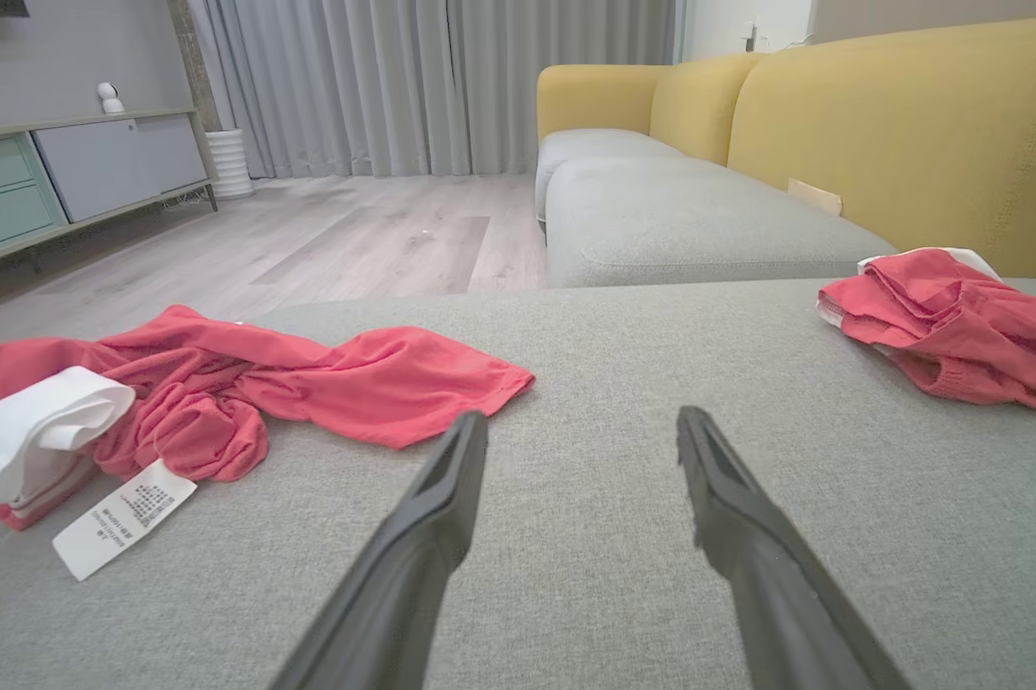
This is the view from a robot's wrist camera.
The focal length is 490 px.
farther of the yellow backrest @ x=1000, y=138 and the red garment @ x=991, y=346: The yellow backrest
